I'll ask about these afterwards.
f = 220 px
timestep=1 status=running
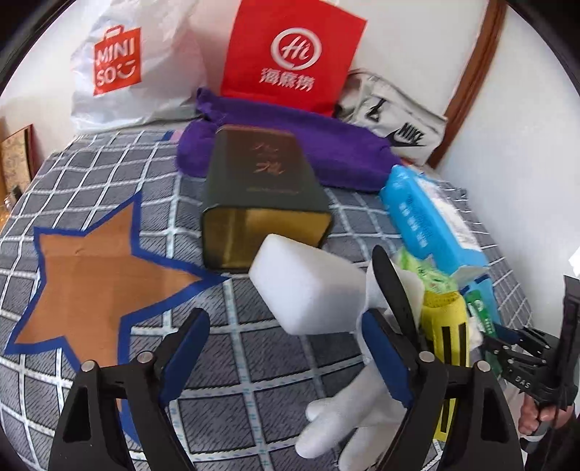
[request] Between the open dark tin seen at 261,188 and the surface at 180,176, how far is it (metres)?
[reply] 0.125 meters
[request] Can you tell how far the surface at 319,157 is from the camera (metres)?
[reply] 0.233 meters
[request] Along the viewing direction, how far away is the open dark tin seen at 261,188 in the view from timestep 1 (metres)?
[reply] 0.124 meters
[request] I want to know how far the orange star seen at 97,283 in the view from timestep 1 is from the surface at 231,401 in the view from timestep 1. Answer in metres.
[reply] 0.119 meters
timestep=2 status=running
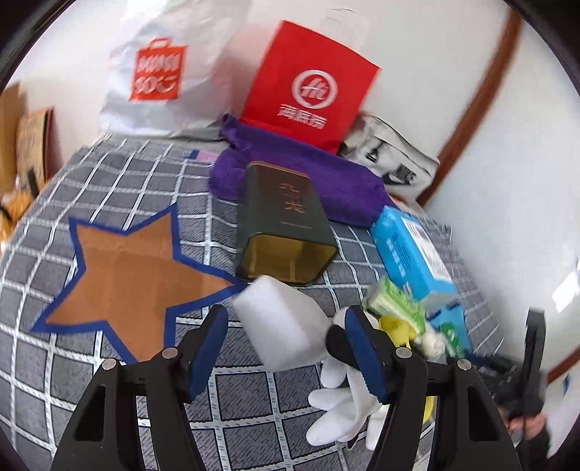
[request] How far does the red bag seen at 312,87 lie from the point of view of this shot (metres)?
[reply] 0.341 meters
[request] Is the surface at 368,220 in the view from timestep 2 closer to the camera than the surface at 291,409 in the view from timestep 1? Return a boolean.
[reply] false
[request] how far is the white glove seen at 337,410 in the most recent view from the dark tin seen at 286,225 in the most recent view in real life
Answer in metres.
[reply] 0.142 meters
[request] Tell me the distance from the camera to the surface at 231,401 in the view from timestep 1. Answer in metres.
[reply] 0.100 meters
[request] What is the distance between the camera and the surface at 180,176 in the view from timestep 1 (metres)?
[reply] 0.198 meters
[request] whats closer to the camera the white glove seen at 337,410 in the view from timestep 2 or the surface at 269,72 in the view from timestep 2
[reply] the white glove seen at 337,410 in the view from timestep 2
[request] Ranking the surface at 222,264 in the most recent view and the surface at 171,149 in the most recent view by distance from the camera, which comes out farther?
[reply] the surface at 171,149 in the most recent view
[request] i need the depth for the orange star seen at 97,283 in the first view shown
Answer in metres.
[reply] 0.113 meters
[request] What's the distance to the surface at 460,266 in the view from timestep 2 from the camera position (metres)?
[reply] 0.464 meters
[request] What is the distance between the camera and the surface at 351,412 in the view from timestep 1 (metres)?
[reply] 0.074 meters
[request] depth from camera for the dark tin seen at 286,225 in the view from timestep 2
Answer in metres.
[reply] 0.175 meters
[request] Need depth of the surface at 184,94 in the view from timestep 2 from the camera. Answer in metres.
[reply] 0.244 meters
